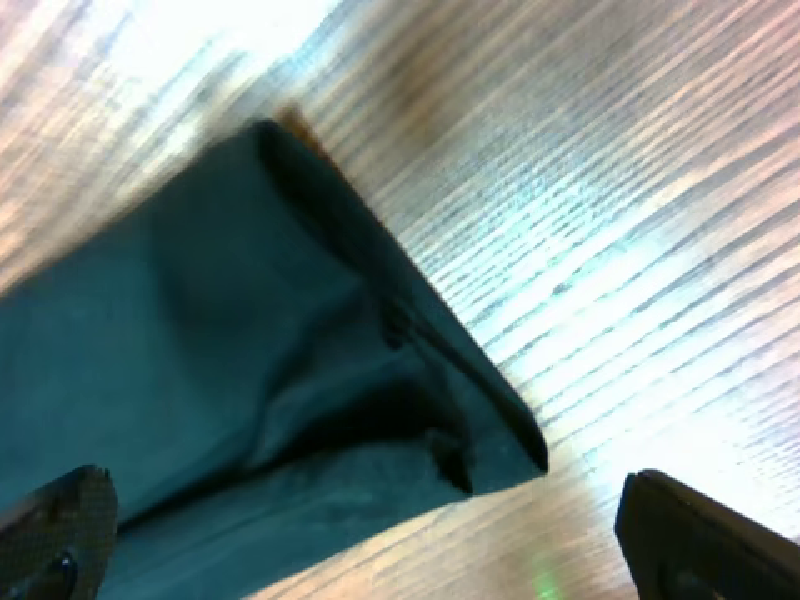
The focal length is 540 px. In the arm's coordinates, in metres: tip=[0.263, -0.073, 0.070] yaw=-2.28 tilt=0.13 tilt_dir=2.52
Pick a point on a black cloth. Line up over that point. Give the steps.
Black cloth: pixel (232, 357)
Spot straight below the gripper: (365, 280)
Gap right in the picture: about -0.043 m
Gap up in the picture: about -0.029 m
Picture right, in the arm's axes = (cos(yaw), sin(yaw)) = (cos(-2.28), sin(-2.28)) = (-0.651, -0.759)
Picture up, in the arm's axes = (-sin(yaw), cos(yaw)) = (0.759, -0.651)
Move = gap right * picture right + gap up * picture up = -0.043 * (-0.651, -0.759) + (-0.029) * (0.759, -0.651) = (0.006, 0.052) m
Target = tip + move = (0.263, -0.073) + (0.006, 0.052) = (0.269, -0.021) m
Distance to move = sqrt(0.006^2 + 0.052^2) = 0.052 m
Lined up already (within 0.02 m)? 0.052 >= 0.02, so no
